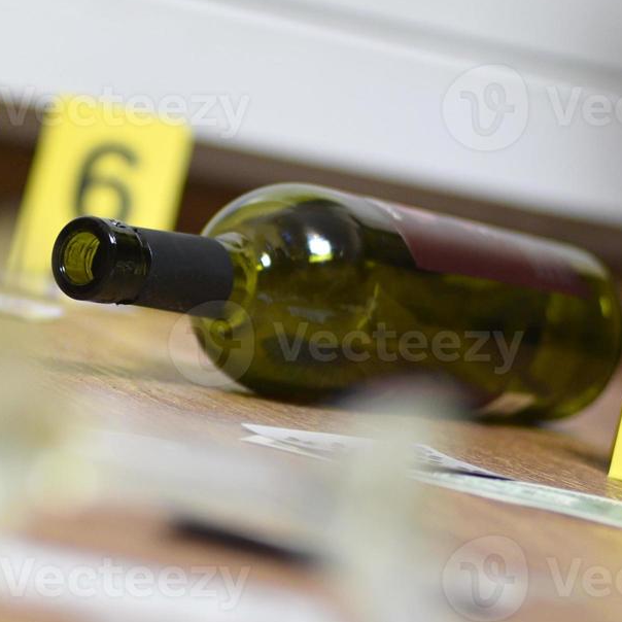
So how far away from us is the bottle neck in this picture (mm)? 932
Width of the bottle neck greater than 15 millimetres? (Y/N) Y
